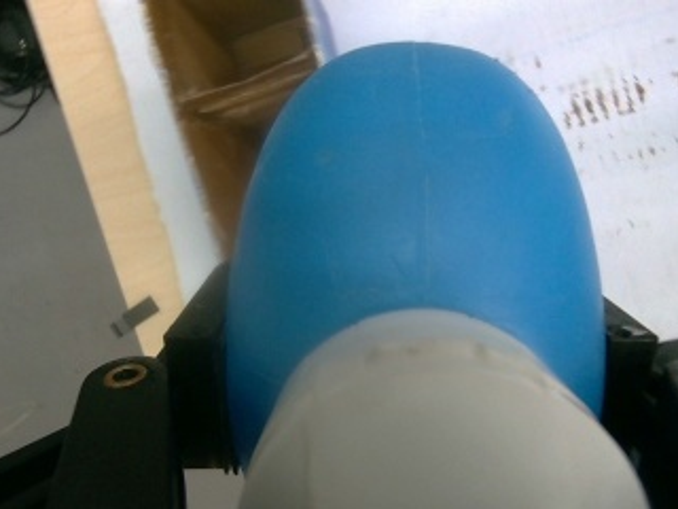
> Camera-to-point at (280, 73) range? In centimeters, please.
About 30.3 cm
> Between the point at (121, 397) and the point at (185, 113), which is further from where the shot was taken?
The point at (185, 113)
> Does the gap between the lens and the point at (662, 98) exceed 74 cm? (yes/no)
No
